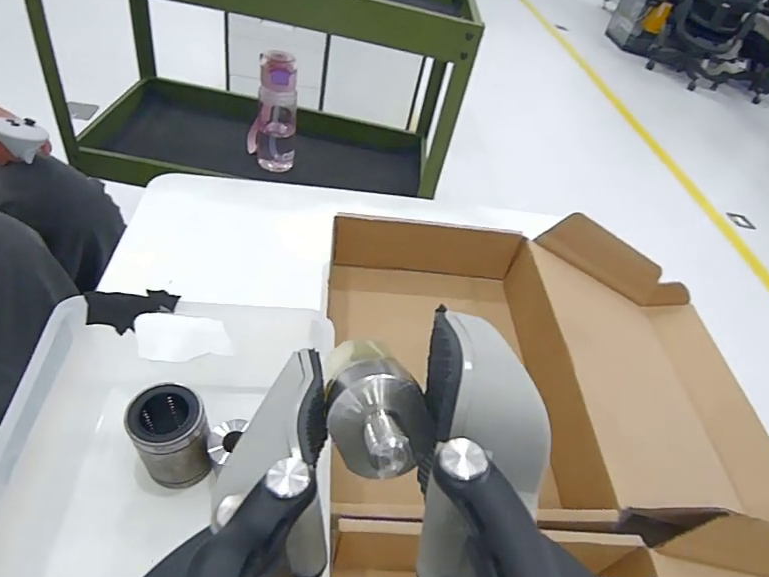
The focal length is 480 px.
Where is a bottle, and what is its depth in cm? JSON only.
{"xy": [273, 131], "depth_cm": 94.4}
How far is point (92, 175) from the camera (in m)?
0.865
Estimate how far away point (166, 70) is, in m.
2.067
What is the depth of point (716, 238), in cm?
195.7
